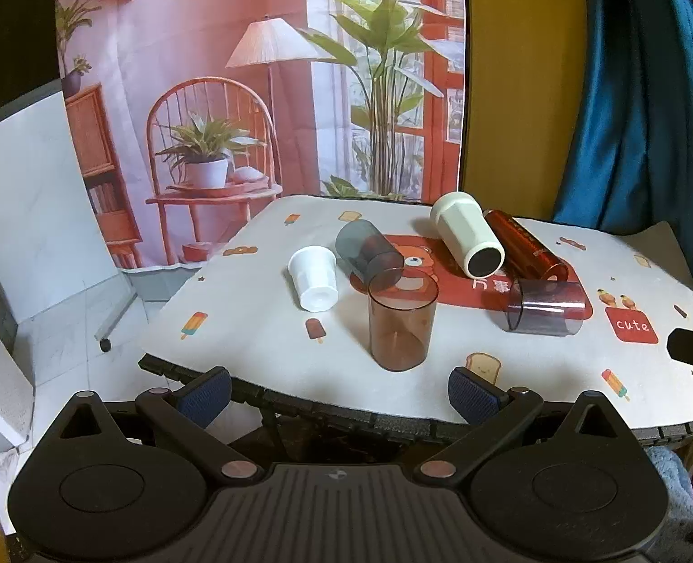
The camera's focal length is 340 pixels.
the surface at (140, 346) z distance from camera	15 inches.
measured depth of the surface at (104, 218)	39 inches.
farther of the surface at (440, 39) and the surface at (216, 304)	The surface at (440, 39).
